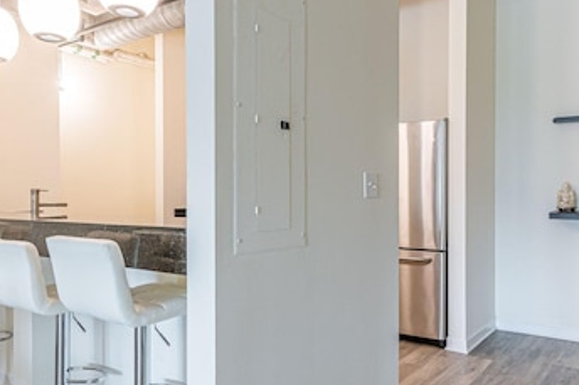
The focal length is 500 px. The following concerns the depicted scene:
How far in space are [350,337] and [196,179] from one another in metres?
1.14

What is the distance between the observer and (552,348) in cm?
359

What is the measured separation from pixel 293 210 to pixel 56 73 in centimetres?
384

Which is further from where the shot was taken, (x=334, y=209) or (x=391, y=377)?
(x=391, y=377)

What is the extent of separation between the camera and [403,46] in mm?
4278

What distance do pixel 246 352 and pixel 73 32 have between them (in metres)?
2.16

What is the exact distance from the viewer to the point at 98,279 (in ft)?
5.96

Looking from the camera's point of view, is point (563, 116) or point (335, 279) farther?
point (563, 116)

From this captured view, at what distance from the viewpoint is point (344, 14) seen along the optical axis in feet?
7.55

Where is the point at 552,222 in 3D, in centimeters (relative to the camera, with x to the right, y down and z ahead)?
(216, 25, 386)

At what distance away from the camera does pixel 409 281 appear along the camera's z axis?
3.87 m

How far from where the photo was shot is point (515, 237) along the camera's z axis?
4.05m

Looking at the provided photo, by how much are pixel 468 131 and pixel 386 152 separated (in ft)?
4.53

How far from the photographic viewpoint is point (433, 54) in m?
4.11

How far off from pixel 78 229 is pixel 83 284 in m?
0.44

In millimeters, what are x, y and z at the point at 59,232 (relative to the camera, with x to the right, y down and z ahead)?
(-1011, 182, 2331)

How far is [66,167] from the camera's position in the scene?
248 inches

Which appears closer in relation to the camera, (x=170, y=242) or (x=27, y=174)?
(x=170, y=242)

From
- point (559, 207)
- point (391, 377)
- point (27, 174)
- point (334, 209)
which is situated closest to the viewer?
point (334, 209)

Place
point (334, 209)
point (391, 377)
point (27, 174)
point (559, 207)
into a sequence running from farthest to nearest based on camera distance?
1. point (27, 174)
2. point (559, 207)
3. point (391, 377)
4. point (334, 209)

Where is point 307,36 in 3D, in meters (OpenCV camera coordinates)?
(0.08, -0.65, 2.08)

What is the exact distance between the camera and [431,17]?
4092 millimetres

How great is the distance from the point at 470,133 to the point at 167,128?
3951 millimetres
